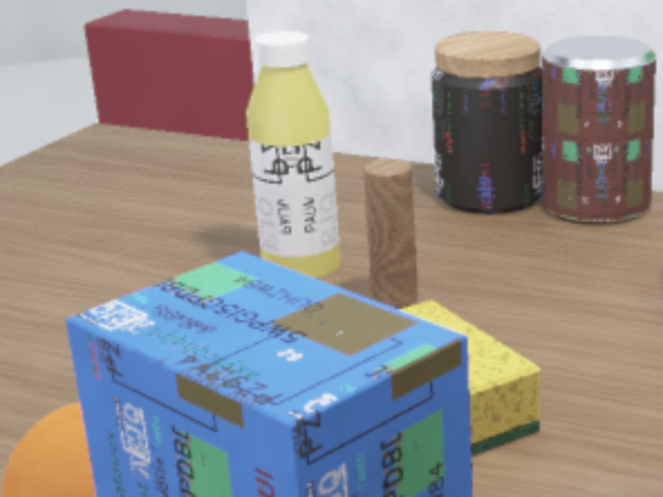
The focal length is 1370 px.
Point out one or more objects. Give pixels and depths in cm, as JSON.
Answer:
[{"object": "jar", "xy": [487, 122], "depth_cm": 89.0}]

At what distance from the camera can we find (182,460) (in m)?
0.391

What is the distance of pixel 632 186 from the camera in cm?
88.0

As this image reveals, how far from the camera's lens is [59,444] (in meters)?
0.532

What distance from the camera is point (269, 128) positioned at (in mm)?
806

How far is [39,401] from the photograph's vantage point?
0.716 m

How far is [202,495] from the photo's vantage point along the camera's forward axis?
0.389 meters

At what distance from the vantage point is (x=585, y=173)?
0.875m
